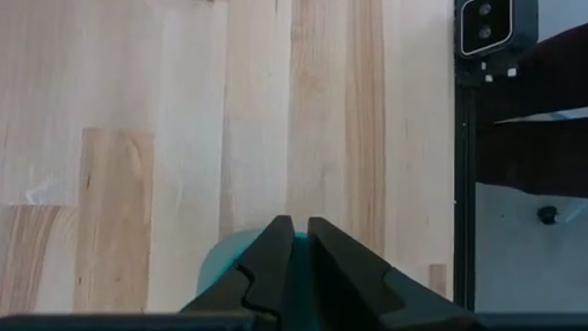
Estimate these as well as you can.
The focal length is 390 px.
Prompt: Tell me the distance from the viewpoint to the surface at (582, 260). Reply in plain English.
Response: I'd say 146.4 centimeters.

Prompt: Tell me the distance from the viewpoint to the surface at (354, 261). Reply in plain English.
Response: I'd say 7.7 centimeters.

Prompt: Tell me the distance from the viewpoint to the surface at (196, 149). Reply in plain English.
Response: I'd say 25.1 centimeters.

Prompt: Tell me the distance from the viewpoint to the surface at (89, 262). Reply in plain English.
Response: I'd say 22.6 centimeters.

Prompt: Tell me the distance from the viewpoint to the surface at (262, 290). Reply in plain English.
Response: I'd say 6.4 centimeters.

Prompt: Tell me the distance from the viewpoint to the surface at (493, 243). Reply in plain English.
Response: I'd say 133.0 centimeters.

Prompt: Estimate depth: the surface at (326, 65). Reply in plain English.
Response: 28.6 centimeters from the camera.

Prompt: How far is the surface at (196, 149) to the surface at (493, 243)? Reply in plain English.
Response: It comes to 132.1 centimeters.

